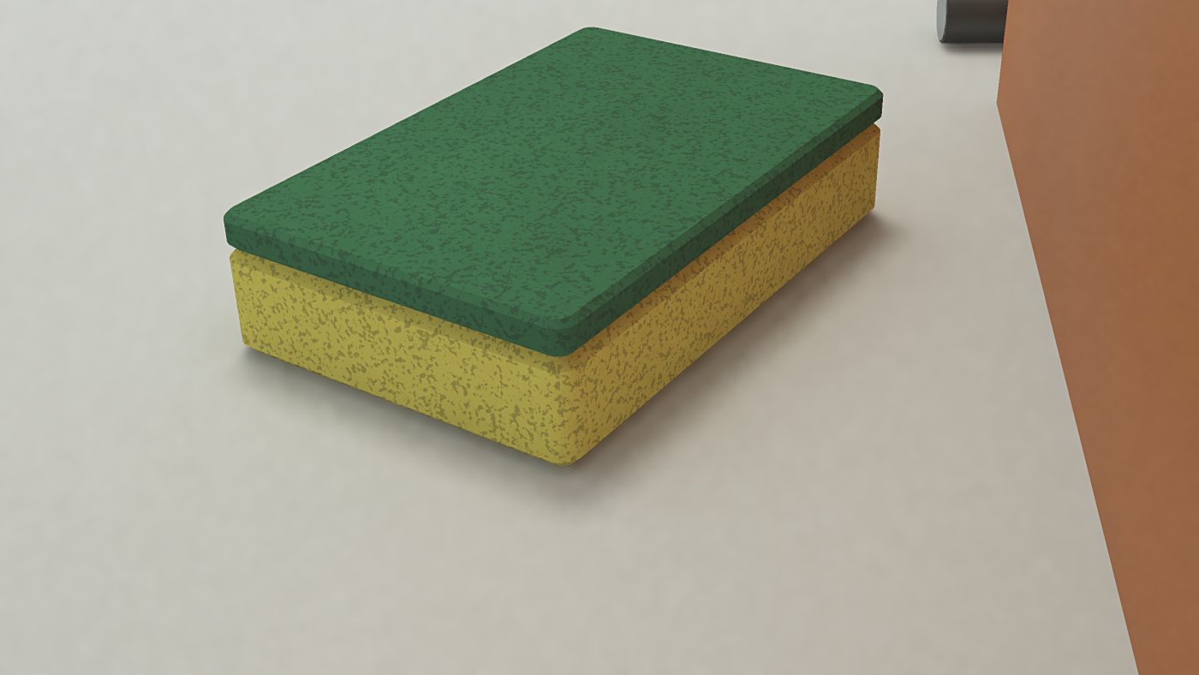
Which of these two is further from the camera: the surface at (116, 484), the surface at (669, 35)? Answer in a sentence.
Of the surface at (116, 484) and the surface at (669, 35), the more distant from the viewpoint is the surface at (669, 35).
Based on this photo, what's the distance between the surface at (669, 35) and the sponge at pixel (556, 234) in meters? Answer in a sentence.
Measured in 3D, the distance from the surface at (669, 35) to the sponge at pixel (556, 234) is 0.16 m.
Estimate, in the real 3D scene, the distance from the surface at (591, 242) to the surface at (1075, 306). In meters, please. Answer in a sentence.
distance from the surface at (591, 242) to the surface at (1075, 306) is roughly 0.07 m
